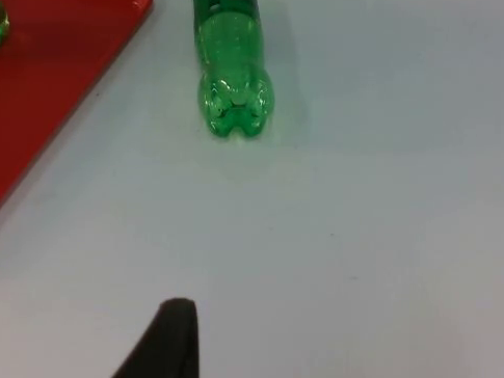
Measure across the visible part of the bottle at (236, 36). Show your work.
Physical size ≈ 5.6 cm
Endpoints: (196, 40), (262, 35)
Size in the image = √((262 - 196)² + (40 - 35)²) = 66 px
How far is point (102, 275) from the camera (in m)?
0.44
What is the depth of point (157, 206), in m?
0.47
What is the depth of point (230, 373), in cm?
38.7
